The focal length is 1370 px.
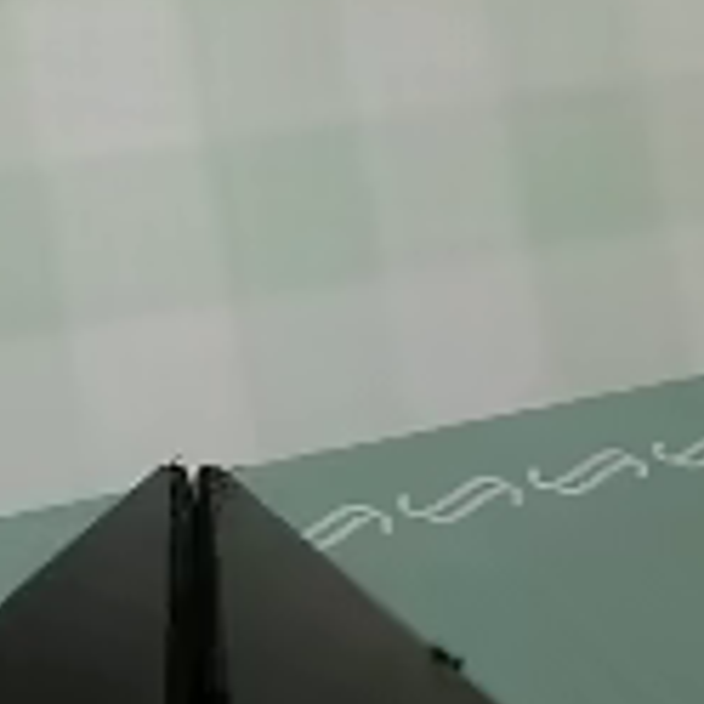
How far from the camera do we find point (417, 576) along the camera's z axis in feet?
1.101

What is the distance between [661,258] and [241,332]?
111 millimetres

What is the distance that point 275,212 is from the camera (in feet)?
1.063

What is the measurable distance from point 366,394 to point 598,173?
83mm

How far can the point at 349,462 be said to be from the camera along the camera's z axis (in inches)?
13.00

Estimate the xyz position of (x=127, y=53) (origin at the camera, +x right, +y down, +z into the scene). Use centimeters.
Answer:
(-5.2, -7.0, 31.3)

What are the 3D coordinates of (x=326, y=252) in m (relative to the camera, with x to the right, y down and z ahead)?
(-0.006, -0.024, 0.328)

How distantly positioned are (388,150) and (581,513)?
4.04 inches

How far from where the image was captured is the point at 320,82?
328mm

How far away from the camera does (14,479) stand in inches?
12.01

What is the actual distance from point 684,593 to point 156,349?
14.9 cm

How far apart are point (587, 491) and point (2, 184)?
0.532ft

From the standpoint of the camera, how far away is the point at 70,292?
0.309 metres

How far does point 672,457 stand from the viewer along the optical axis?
1.171ft

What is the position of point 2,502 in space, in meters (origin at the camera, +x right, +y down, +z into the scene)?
(-0.079, 0.034, 0.304)

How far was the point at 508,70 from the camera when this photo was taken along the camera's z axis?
1.125 ft

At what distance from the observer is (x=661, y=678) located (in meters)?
0.356

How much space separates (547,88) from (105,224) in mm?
117
